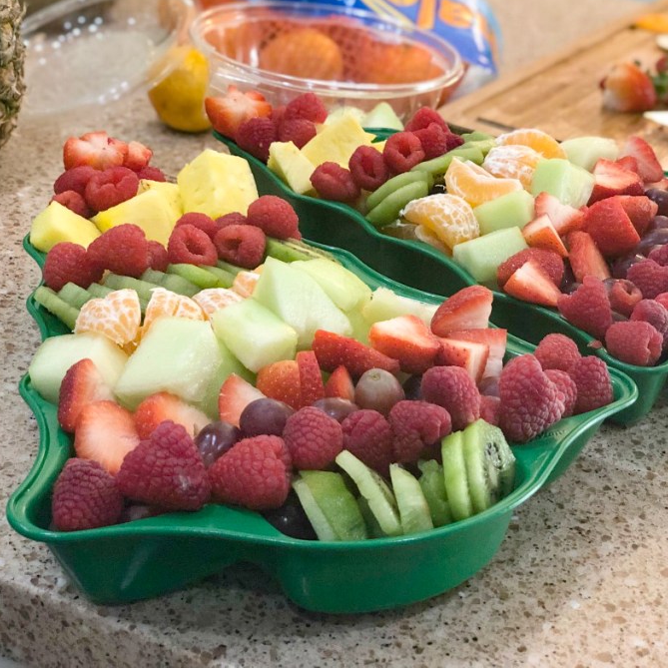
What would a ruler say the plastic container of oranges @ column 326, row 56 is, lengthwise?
6.5 inches.
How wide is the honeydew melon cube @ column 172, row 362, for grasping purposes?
1.4 inches.
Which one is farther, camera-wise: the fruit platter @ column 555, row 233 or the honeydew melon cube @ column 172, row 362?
The fruit platter.
